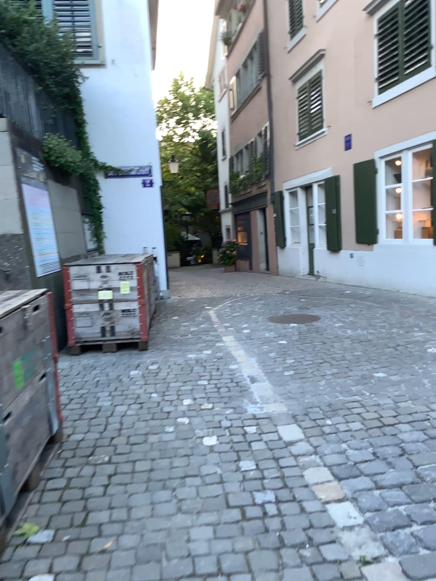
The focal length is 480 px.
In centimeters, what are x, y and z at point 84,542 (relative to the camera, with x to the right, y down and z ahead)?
(-56, 109, 202)

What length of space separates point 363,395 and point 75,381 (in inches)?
93.2

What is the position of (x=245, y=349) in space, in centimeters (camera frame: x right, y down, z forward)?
(29, 68, 498)

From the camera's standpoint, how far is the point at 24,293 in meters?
2.59

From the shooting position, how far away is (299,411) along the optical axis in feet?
10.8

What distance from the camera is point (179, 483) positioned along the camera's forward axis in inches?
95.9

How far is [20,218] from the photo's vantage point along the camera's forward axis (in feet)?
15.2

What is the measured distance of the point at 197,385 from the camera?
3.89 meters

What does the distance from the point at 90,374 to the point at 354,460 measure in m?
2.56

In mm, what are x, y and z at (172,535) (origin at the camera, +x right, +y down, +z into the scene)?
(-188, 1064, 2033)

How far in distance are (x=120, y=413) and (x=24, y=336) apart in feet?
3.93

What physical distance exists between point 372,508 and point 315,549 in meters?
0.38

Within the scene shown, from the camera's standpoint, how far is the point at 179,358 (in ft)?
15.4

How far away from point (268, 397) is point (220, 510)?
1.45 metres

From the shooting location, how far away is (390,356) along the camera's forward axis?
430cm

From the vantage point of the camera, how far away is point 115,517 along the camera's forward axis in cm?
218

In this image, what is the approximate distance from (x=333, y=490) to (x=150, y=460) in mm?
1009

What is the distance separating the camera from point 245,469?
253 centimetres
